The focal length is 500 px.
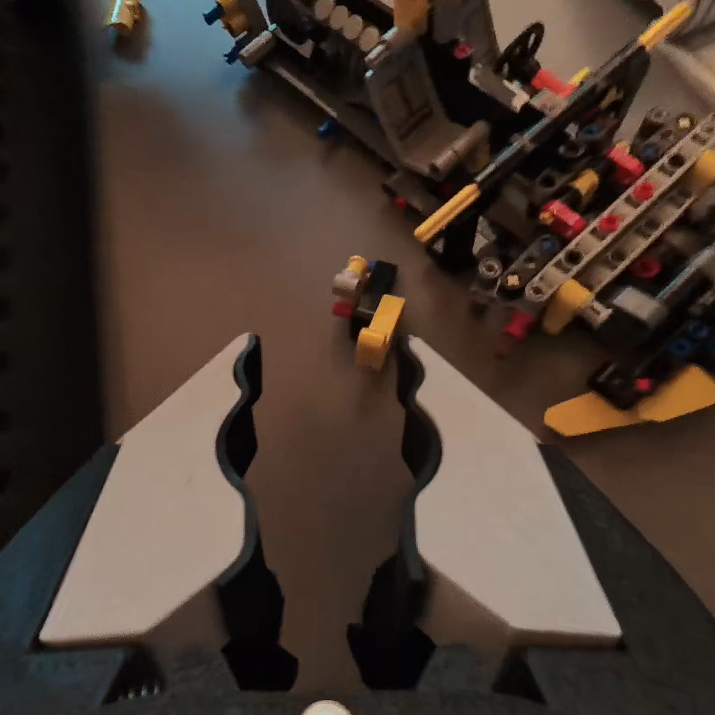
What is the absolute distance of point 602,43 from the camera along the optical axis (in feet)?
0.734

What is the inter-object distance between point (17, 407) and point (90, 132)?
140 mm

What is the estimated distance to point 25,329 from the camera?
17.7 cm

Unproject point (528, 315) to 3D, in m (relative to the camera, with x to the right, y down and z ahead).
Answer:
(0.054, -0.012, 0.164)

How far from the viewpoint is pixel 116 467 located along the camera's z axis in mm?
85

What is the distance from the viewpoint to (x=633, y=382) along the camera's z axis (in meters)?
0.149

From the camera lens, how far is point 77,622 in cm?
6.0

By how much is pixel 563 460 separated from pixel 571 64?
0.650ft

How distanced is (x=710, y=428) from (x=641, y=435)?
0.021 metres

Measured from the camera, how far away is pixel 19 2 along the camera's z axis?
24.1cm

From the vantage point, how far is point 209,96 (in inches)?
9.27

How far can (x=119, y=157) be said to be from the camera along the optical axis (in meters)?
0.228

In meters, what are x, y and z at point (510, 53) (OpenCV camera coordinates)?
(0.048, -0.097, 0.171)

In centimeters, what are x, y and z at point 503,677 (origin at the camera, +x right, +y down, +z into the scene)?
(1.9, 4.3, 6.4)

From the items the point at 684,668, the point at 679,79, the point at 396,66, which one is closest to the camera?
the point at 684,668

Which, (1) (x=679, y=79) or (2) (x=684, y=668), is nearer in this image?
(2) (x=684, y=668)

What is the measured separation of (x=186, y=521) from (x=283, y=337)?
11.9 cm

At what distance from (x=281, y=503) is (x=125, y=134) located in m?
0.185

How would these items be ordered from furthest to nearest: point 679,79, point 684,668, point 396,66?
1. point 679,79
2. point 396,66
3. point 684,668

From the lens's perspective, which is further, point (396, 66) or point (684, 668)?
point (396, 66)

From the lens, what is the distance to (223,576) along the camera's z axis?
0.217 feet

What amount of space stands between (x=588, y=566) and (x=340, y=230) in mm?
161
